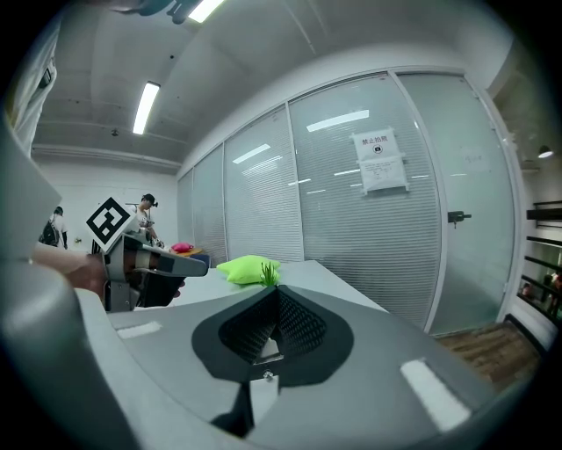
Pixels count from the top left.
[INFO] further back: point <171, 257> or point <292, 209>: Point <292, 209>.
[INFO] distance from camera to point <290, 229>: 46 inches.
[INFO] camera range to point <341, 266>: 37 inches.
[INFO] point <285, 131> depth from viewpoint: 46 inches.
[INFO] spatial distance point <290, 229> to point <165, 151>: 148 inches.
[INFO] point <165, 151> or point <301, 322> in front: Point <301, 322>.
